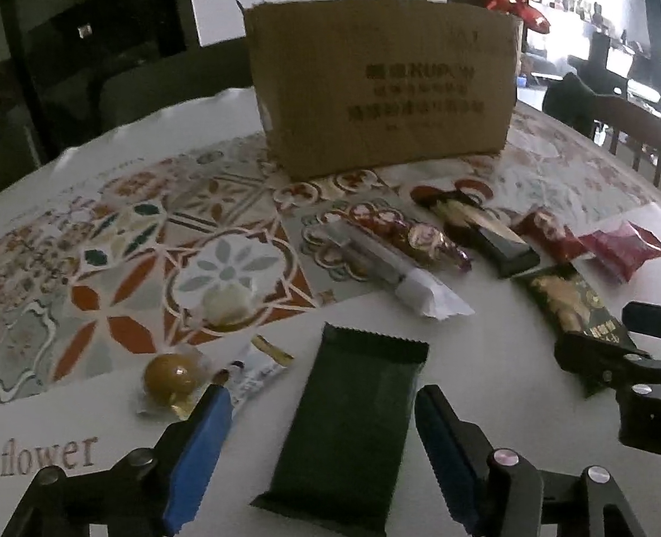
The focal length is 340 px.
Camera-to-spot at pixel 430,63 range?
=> Around 23.0 centimeters.
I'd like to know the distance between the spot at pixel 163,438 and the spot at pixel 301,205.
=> Around 20.2 centimeters.
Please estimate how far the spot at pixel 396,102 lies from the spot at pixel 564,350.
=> Around 21.4 centimeters.
